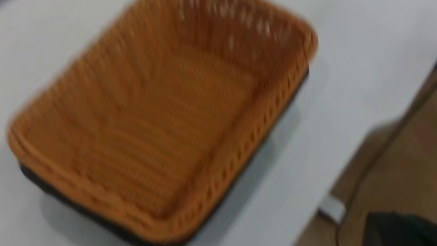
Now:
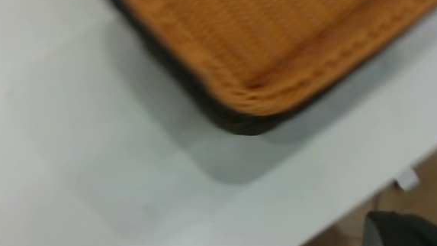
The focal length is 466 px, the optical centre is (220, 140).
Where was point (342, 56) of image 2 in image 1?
[222, 178]
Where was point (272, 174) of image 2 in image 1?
out of view
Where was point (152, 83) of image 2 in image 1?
[92, 231]
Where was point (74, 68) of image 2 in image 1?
[24, 242]
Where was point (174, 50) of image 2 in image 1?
[103, 216]
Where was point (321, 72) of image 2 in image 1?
[211, 194]
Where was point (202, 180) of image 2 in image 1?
out of view
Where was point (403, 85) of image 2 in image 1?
[282, 166]
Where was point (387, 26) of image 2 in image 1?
[245, 147]
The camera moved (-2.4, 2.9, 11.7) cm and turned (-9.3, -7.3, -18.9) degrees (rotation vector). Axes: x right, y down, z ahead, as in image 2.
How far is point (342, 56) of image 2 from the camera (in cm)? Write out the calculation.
In image 1: (222, 178)
Lens distortion: small
With the camera's turn undone = (222, 178) rotated by (9.3, 7.3, 18.9) degrees = (281, 112)
Shift in x = 281 - 342 = -61 px
Pixels from centre = 281 - 220 = 61 px
Depth = (focal length * move right - pixels from centre * move ahead) / shift = (466 * (-2.4) - 61 * 11.7) / (-61) = (-1118.4 - 713.7) / (-61) = -1832.1 / (-61) = 30.0 cm
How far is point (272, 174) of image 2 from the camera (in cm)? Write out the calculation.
In image 1: out of view, so can't triangulate
Depth by eye ~ 41.3 cm
